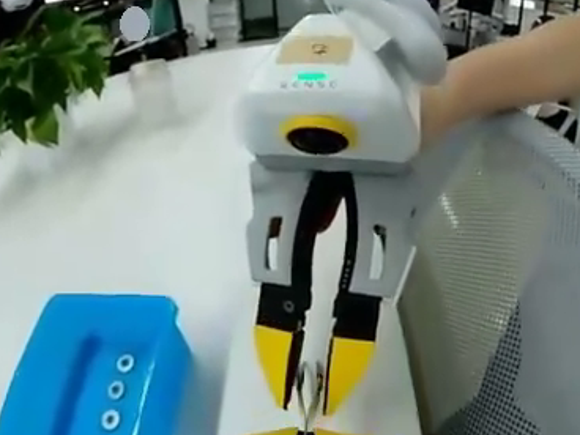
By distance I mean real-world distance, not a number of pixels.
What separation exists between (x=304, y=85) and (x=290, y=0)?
5.446 metres

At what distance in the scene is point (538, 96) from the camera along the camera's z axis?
195 millimetres

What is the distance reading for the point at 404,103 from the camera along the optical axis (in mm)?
105

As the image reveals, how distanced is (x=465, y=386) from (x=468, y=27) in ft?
16.344

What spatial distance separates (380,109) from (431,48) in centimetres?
3.0

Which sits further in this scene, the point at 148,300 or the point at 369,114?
the point at 148,300

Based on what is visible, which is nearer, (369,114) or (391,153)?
(369,114)

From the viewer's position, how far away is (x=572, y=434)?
98 millimetres

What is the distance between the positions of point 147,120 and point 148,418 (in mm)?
590

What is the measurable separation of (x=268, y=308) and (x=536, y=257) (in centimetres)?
17.9

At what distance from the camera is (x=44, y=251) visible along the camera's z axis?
34.5cm

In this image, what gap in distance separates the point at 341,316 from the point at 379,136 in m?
0.083

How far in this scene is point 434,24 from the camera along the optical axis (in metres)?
0.098

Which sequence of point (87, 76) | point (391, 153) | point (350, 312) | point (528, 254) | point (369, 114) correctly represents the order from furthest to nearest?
point (87, 76), point (528, 254), point (350, 312), point (391, 153), point (369, 114)

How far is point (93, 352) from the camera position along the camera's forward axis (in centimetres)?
22.4

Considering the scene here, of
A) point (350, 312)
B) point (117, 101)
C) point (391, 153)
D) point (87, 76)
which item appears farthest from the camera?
point (117, 101)

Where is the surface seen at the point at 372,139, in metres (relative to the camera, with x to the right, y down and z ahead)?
(0.029, -0.028, 0.115)

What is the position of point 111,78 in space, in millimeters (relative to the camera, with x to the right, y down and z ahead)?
(-949, -775, 1486)

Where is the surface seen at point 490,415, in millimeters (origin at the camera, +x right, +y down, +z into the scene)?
(133, 127, 162)

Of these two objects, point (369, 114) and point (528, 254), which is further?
point (528, 254)

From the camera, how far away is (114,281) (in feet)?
0.958

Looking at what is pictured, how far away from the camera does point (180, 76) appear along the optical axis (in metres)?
1.080

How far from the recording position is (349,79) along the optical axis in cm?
9.7
